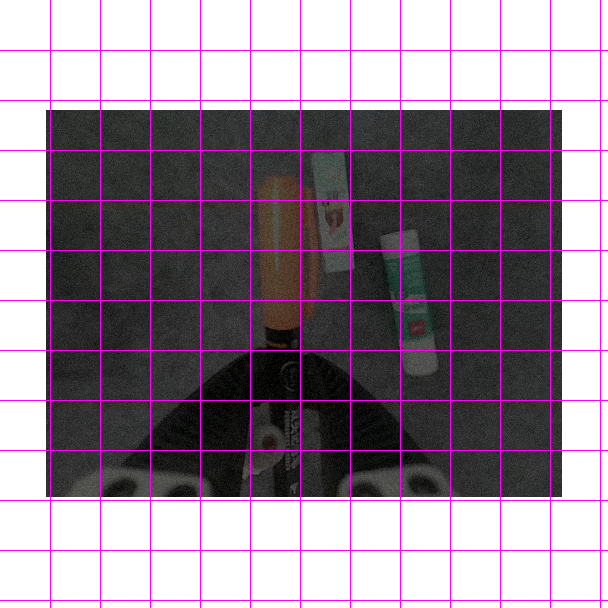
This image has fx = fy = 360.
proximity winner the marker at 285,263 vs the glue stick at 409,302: the marker
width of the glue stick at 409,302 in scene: 19 millimeters
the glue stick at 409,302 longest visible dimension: 82 millimeters
